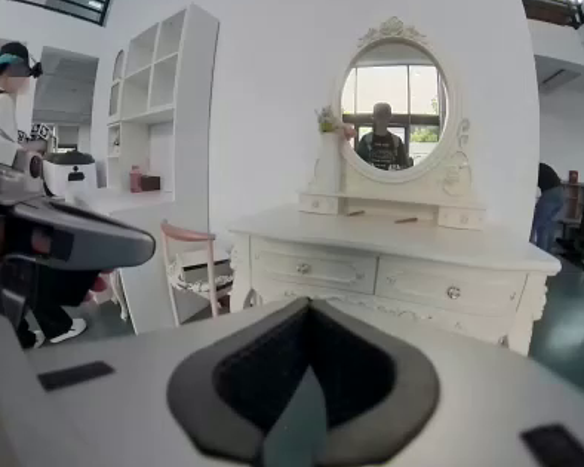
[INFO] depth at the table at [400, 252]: 514 mm
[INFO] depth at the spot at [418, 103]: 725 mm
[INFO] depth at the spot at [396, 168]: 828 mm
